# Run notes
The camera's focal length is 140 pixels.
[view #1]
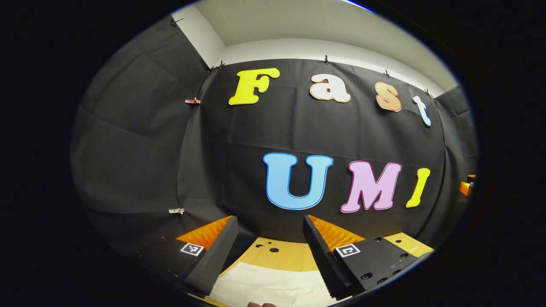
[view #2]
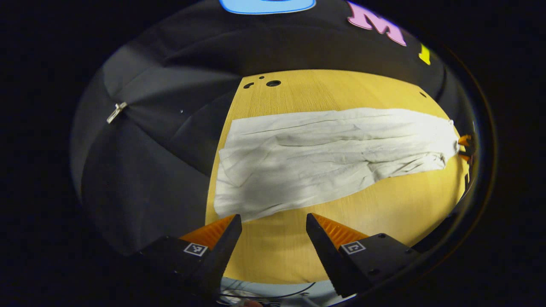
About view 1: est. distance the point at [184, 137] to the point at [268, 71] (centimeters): 70.7
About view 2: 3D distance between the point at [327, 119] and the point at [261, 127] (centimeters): 15.2
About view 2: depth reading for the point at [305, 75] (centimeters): 42.1
